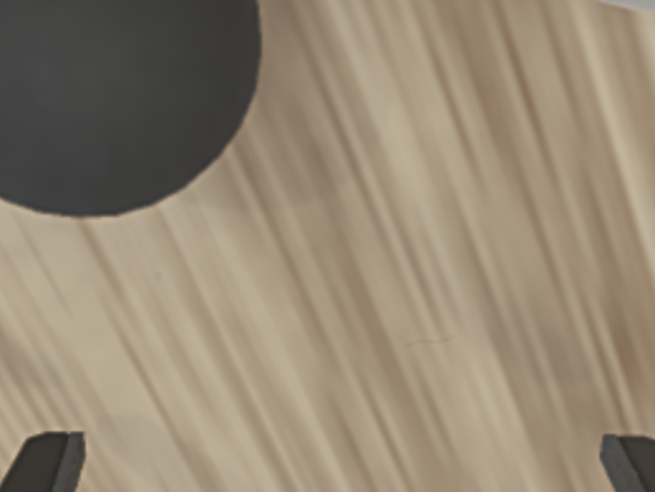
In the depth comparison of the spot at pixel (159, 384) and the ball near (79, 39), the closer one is the ball near (79, 39).
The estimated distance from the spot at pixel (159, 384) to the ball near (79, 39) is 8.2 cm.
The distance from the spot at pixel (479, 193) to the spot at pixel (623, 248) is 2.5 cm.
